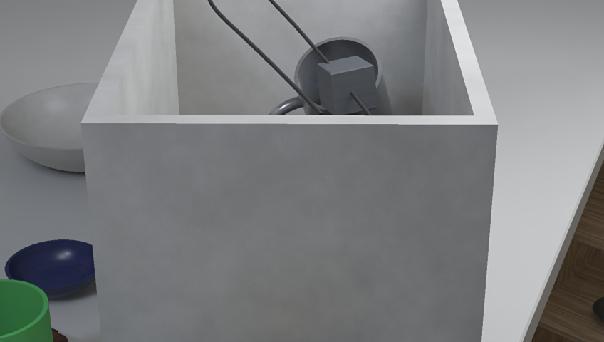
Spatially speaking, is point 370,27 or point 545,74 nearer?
point 370,27

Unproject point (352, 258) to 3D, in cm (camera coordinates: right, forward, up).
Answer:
(3.3, 77.0, -5.7)

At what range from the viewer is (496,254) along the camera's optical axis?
1019 millimetres

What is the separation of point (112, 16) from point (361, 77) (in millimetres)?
769

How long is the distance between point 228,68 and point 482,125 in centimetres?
42.5

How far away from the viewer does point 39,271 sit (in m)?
0.99

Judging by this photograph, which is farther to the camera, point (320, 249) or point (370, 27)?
point (370, 27)

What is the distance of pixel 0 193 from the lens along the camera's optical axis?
1.13m

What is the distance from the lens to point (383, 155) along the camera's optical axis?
73.7 centimetres

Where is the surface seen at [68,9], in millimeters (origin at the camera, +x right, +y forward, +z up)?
(-325, 1627, 224)

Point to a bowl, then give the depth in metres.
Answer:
(54,266), 0.993 metres

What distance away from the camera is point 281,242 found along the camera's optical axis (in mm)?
766

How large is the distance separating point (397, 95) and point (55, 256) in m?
0.35

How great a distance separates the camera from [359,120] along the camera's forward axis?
73.2cm

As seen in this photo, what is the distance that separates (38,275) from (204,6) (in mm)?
290

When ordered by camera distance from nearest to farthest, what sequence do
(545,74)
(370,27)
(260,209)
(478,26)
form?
1. (260,209)
2. (370,27)
3. (545,74)
4. (478,26)

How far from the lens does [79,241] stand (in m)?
1.00

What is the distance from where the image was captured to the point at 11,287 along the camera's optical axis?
79.4 cm
